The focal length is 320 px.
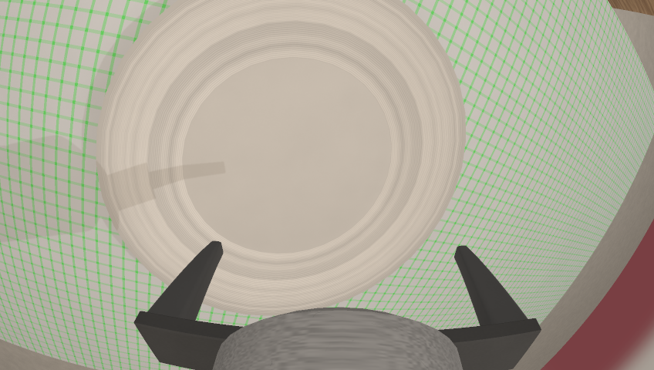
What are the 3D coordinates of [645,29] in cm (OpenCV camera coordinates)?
(192.5, -94.0, 109.3)

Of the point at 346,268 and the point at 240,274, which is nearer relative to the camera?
the point at 240,274

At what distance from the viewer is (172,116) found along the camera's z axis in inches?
6.96

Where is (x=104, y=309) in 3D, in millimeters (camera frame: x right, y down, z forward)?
(-207, 116, 235)

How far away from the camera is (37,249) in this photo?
19.0 centimetres

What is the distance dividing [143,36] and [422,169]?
0.21 metres

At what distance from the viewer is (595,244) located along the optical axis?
453 mm

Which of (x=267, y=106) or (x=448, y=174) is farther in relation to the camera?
(x=448, y=174)

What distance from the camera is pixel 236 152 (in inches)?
7.98

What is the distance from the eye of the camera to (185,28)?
5.80 inches

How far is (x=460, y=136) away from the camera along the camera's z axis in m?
0.22

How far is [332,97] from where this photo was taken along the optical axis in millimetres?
203

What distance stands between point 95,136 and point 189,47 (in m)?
0.09

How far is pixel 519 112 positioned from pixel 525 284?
0.968 ft

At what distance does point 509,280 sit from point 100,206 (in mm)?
477

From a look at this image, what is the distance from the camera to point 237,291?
241 millimetres

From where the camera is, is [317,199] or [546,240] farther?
[546,240]
